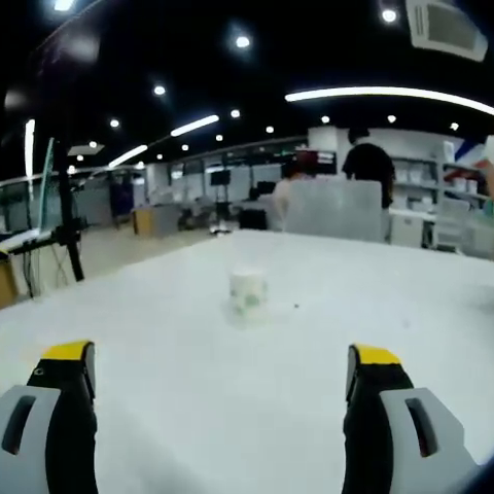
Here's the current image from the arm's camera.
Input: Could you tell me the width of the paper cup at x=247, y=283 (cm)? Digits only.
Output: 5.3
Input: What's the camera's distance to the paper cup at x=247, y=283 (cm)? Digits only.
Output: 29.5
